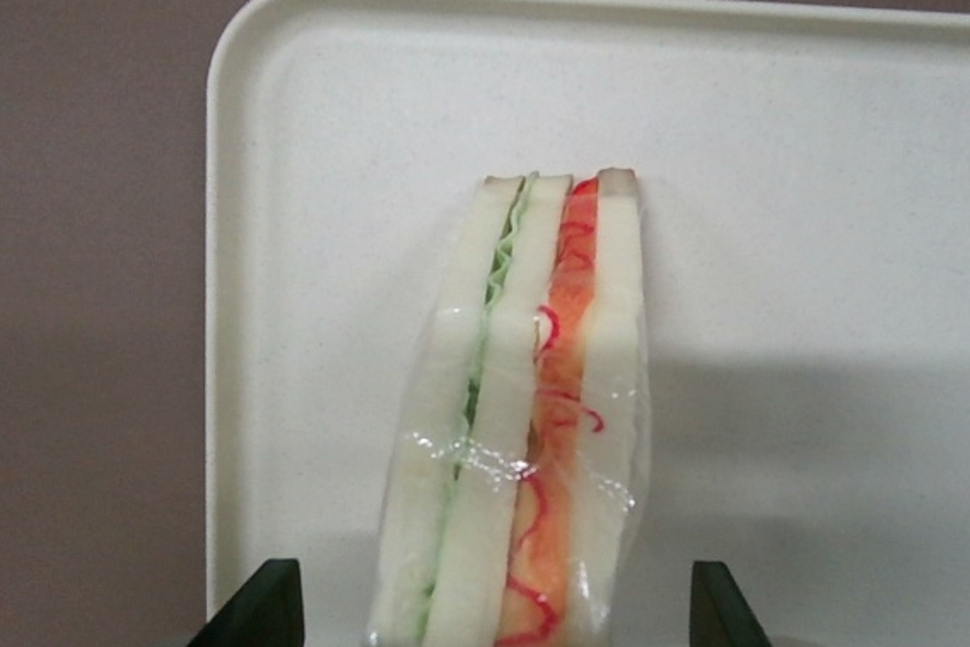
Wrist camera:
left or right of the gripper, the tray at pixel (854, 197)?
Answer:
Right
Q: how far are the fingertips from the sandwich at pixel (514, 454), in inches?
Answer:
1.7 inches
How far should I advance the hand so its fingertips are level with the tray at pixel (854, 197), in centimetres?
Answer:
4.8 centimetres
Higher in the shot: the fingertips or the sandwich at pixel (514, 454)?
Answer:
The sandwich at pixel (514, 454)
